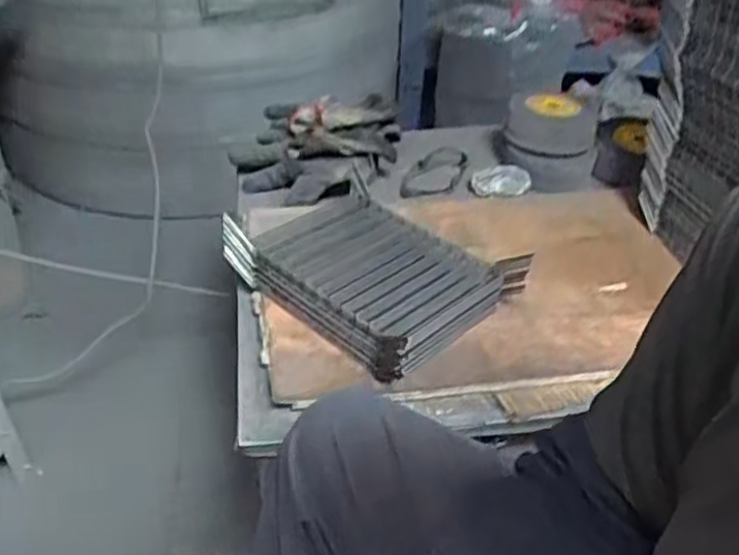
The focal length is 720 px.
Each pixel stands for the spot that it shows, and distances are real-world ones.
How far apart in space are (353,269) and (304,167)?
295 millimetres

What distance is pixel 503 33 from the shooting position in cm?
213.4

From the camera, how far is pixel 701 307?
0.35 m

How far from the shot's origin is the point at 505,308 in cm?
86.6

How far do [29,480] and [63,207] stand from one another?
0.74 m

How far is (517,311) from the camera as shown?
0.87 m

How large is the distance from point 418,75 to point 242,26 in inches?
27.04

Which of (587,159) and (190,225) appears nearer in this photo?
(587,159)

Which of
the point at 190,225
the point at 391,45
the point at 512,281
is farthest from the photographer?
the point at 391,45

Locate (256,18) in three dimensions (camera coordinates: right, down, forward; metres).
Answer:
(-0.278, -0.640, 1.772)

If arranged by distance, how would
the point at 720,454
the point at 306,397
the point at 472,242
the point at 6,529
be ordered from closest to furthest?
1. the point at 720,454
2. the point at 306,397
3. the point at 472,242
4. the point at 6,529

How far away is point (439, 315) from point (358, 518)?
28.6 cm

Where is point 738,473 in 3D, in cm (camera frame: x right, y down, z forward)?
(15.3, 8.1, 29.5)

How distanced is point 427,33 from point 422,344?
6.455ft

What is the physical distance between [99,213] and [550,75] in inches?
49.73

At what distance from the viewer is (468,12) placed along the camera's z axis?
91.81 inches

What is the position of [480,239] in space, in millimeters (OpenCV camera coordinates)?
(157, -54, 1014)

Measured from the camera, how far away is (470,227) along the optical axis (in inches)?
40.42

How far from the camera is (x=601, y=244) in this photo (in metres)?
1.02

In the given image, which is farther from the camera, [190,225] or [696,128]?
[190,225]

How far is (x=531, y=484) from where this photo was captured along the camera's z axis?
0.45 meters

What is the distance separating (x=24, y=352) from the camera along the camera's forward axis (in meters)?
1.22
